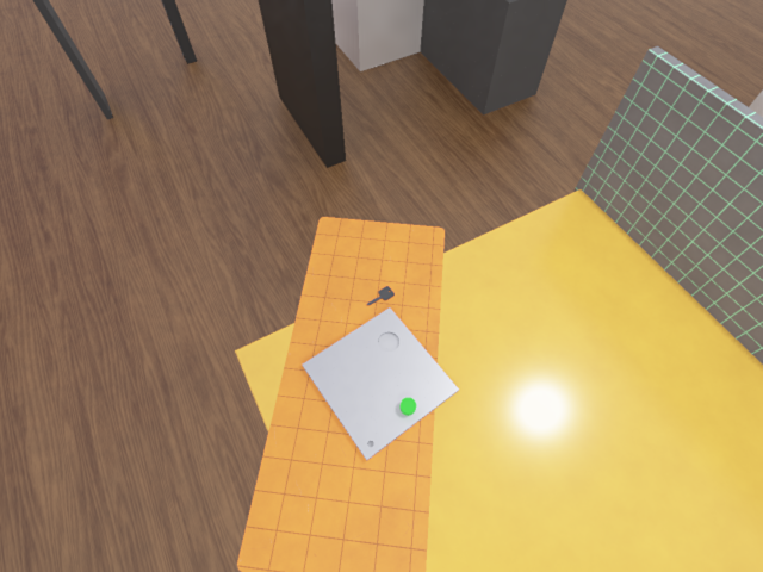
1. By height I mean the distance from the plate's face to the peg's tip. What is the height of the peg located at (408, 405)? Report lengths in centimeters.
1.2 centimeters.
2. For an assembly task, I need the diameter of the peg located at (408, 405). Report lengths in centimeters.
2.4 centimeters.
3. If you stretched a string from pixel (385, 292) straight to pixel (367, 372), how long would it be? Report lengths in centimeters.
14.6 centimeters.
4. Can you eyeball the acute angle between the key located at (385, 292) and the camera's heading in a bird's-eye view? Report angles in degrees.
55°.
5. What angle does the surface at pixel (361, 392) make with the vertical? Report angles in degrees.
90°.
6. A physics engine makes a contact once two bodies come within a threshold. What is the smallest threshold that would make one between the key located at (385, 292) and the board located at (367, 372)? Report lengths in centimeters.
1.8 centimeters.
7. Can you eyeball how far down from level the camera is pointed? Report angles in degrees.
59°.
